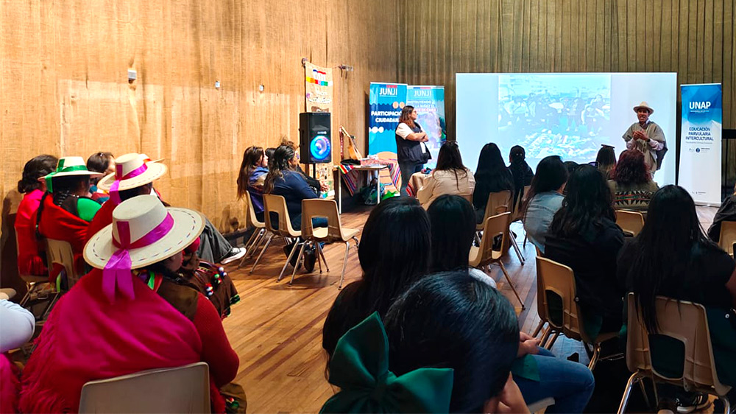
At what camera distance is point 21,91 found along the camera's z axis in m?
5.03

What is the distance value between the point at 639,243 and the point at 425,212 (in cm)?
108

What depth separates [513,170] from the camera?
7.27 metres

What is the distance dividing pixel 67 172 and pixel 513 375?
3.46m

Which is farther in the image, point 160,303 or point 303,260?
point 303,260

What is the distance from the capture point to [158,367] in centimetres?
206

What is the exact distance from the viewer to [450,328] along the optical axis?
1.08 meters

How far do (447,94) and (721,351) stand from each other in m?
11.0

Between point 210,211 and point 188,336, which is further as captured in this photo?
point 210,211

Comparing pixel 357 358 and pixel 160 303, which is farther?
pixel 160 303

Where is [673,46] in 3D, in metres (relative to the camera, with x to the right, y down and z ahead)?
(5.30, -2.79, 12.07)

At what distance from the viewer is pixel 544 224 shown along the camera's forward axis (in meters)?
4.39

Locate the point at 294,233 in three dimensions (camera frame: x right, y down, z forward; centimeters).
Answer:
(-67, 24, 639)

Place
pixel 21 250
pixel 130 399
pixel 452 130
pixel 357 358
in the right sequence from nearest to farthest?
1. pixel 357 358
2. pixel 130 399
3. pixel 21 250
4. pixel 452 130

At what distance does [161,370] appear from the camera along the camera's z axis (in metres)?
2.01

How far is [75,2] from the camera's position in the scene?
5.53m

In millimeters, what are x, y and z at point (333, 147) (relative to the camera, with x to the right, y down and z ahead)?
(-539, -913, 10719)

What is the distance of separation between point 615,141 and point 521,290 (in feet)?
22.1

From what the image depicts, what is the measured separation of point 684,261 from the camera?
2758 millimetres

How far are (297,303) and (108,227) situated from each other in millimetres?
3384

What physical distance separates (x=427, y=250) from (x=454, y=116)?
11310mm

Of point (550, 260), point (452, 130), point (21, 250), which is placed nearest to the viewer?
point (550, 260)

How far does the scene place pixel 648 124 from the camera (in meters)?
9.84
